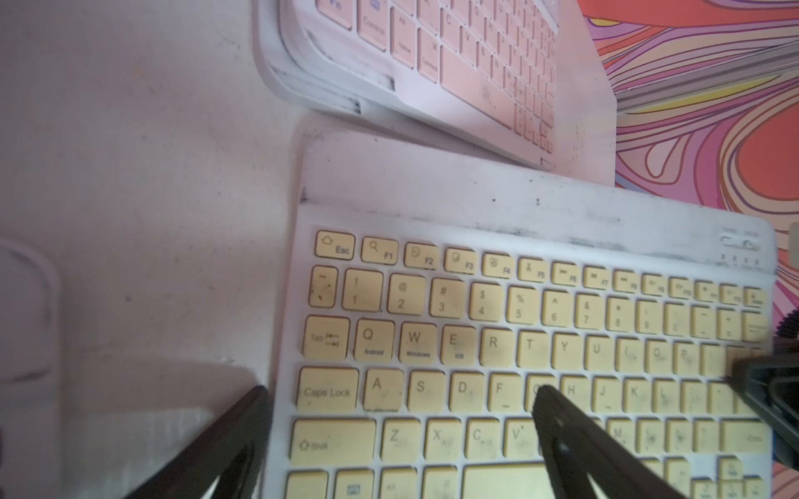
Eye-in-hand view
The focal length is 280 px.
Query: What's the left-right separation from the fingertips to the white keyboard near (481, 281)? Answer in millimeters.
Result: 34 millimeters right
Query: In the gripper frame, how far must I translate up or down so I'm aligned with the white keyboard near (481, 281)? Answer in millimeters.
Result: 22 millimeters up
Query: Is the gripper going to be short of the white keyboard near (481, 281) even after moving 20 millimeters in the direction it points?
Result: Yes
